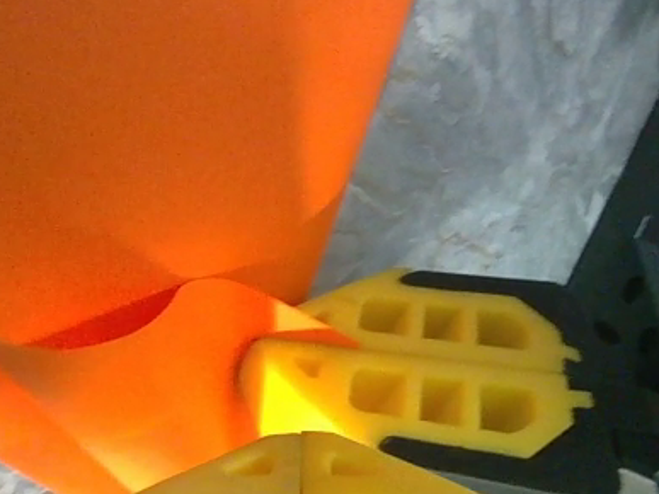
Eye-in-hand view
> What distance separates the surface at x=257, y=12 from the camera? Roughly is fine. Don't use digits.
One hundred eight millimetres.
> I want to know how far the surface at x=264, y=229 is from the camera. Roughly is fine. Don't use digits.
One hundred thirty-three millimetres.
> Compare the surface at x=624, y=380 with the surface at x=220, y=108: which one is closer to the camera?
The surface at x=220, y=108.
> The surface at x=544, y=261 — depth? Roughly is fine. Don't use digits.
Three hundred eighteen millimetres.
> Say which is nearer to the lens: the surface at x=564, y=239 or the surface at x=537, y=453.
The surface at x=537, y=453.
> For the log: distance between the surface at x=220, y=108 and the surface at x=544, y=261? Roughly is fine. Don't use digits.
Two hundred forty-one millimetres.
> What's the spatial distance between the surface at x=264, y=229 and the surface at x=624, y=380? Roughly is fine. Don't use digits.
Seventy-six millimetres.
